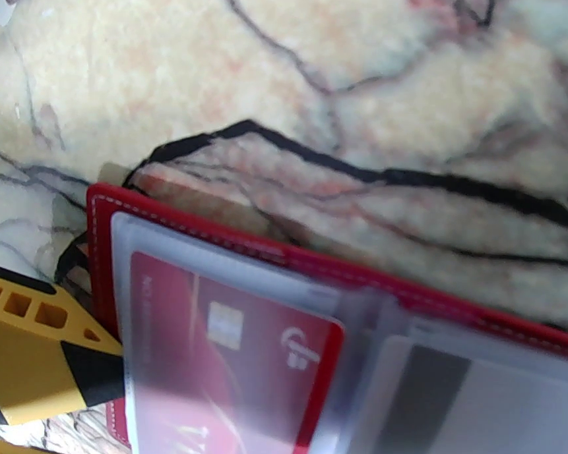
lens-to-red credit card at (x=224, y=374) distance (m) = 0.10
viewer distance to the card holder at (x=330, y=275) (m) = 0.09
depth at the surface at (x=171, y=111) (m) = 0.10
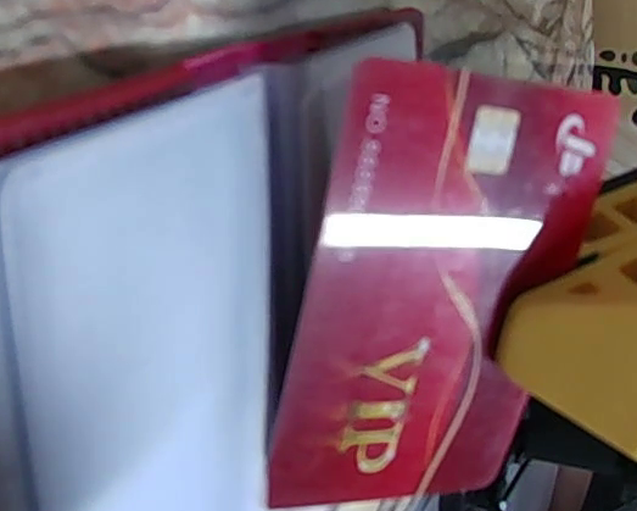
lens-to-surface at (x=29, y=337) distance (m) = 0.08
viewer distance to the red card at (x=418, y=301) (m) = 0.14
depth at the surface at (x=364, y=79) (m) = 0.12
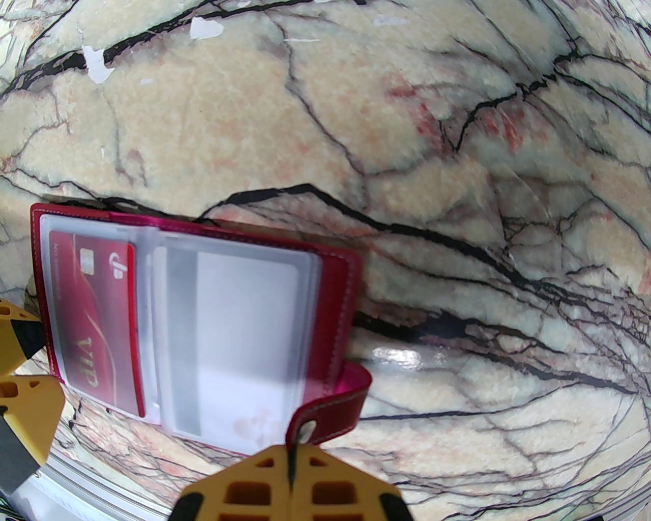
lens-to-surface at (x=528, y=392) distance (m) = 0.12
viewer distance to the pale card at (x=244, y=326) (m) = 0.12
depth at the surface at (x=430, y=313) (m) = 0.12
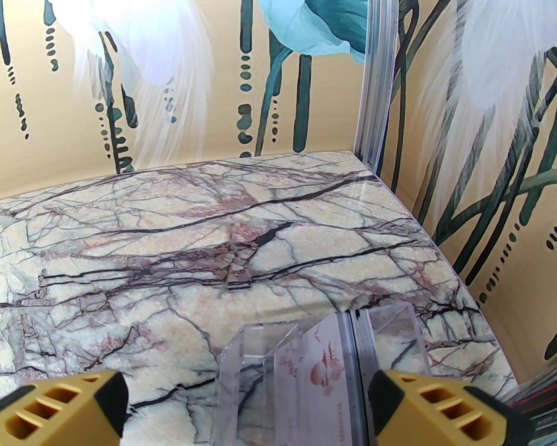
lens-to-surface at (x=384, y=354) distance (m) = 0.19
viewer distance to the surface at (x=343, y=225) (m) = 0.30
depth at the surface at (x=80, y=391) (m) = 0.06
